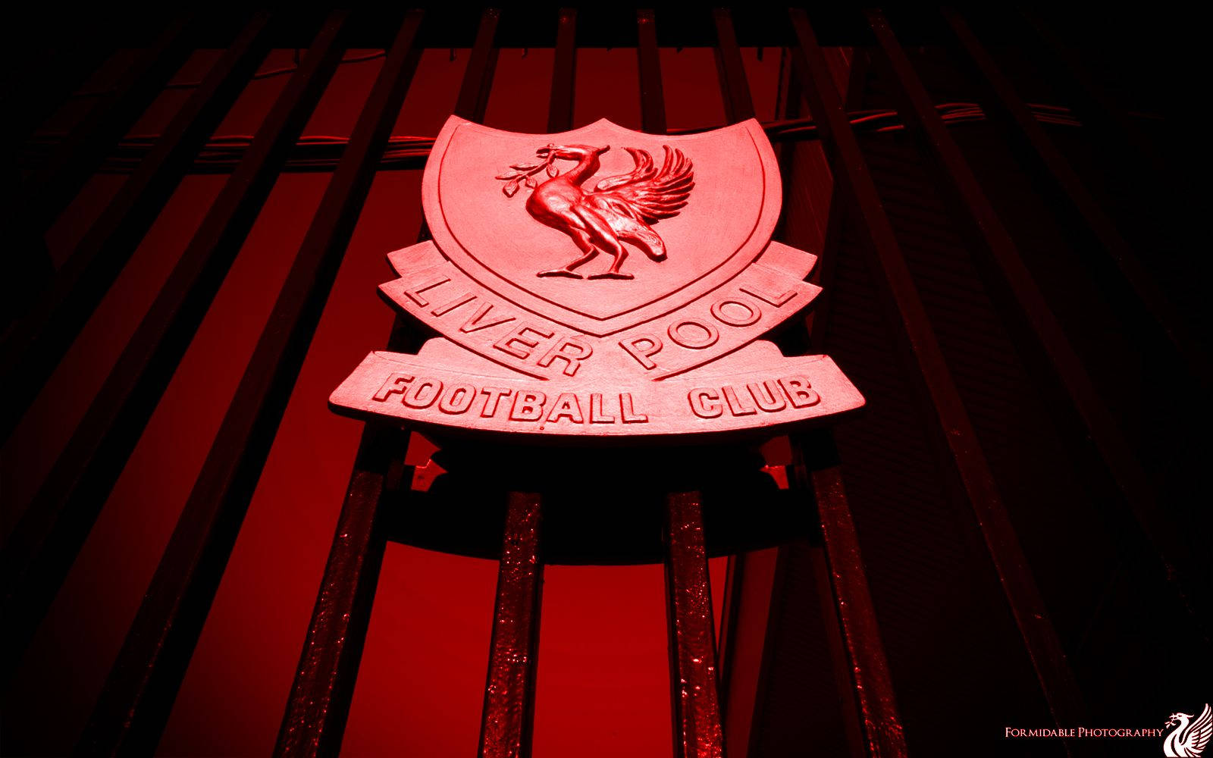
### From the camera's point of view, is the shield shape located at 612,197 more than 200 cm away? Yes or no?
no

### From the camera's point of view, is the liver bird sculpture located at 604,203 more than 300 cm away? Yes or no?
no

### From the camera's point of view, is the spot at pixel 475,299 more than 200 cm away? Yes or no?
no

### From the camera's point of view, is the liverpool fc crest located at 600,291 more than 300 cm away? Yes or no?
no

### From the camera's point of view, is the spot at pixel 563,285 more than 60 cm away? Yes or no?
yes

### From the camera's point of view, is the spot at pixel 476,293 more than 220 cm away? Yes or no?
no

